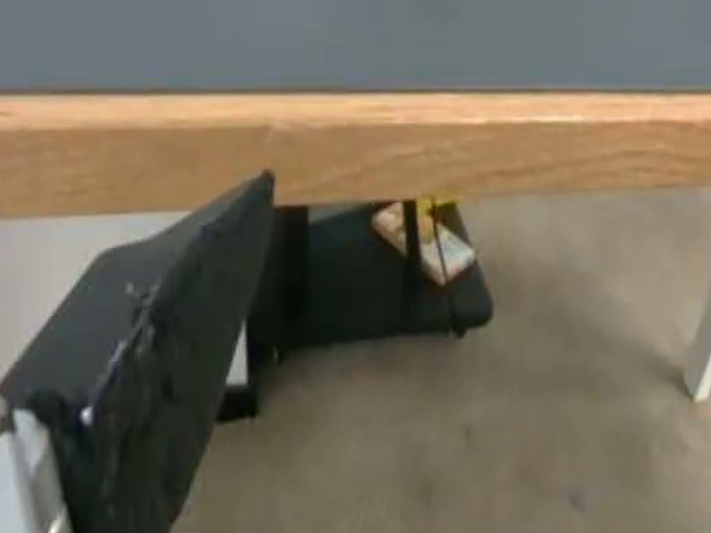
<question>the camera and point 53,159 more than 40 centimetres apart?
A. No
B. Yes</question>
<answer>A</answer>
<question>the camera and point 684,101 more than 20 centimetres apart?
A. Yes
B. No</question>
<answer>A</answer>
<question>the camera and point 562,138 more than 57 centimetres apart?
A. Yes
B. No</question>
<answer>B</answer>
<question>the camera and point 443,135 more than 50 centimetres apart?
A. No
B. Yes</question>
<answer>A</answer>
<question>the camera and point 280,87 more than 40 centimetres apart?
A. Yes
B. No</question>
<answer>B</answer>
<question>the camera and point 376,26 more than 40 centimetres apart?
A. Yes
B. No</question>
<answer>B</answer>
